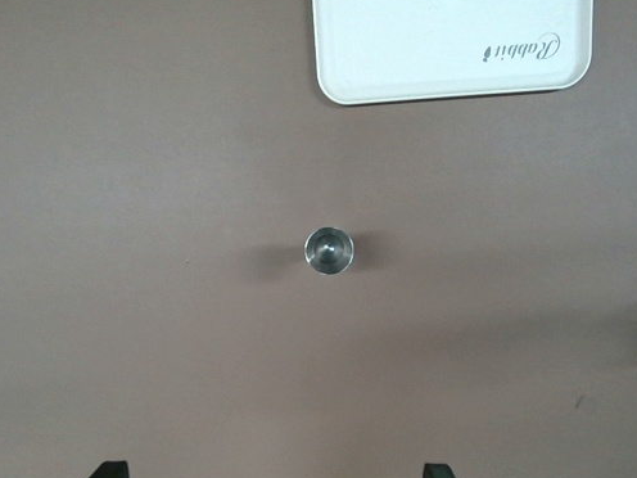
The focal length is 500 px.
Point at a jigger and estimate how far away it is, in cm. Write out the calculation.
Location: (330, 251)
Edge pixels: (305, 251), (353, 251)
Span in pixels = 353 − 305 = 48 px
Physical span ≈ 4.8 cm
Distance from the camera = focal length × physical span ÷ span in pixels = 500 × 4.8 ÷ 48 = 50.0 cm
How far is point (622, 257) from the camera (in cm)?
60.4
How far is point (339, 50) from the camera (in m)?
0.56
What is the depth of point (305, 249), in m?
0.60
